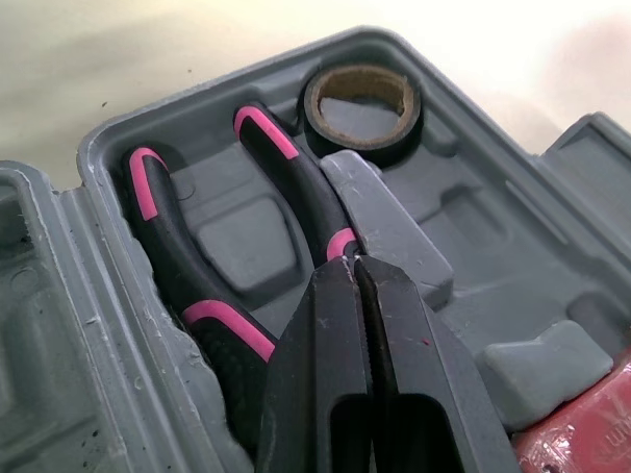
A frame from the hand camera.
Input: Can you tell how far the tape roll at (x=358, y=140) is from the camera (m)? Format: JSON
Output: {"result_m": 0.136}
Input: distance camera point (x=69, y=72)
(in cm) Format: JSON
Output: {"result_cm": 16.5}
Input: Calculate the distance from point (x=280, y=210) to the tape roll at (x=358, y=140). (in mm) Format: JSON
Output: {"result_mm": 36}
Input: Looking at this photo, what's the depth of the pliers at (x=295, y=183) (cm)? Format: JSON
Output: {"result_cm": 12.6}
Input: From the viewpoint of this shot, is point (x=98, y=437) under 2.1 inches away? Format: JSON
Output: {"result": false}
